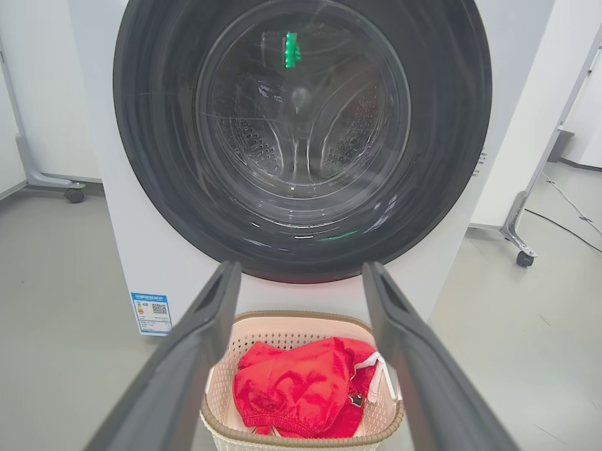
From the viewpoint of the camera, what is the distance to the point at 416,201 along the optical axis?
1.421ft

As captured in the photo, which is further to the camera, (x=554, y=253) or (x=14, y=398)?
(x=554, y=253)

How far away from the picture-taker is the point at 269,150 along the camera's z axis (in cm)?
47.3

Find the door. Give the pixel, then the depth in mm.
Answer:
(301, 125), 456 mm

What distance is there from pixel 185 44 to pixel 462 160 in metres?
0.378

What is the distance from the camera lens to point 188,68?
399 millimetres

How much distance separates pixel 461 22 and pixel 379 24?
0.090 metres

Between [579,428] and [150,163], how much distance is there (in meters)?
0.899

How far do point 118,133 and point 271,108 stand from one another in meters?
0.215

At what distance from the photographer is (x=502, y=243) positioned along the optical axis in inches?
48.32

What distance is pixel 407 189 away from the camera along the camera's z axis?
1.422 ft

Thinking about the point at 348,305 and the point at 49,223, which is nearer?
the point at 348,305

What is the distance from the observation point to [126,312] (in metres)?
0.692

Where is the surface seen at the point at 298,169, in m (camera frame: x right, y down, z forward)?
(-0.002, -0.087, 0.485)

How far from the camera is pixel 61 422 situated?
0.465 m

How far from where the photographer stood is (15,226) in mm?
959

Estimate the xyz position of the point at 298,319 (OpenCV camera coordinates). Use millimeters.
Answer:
(-3, 171, 546)
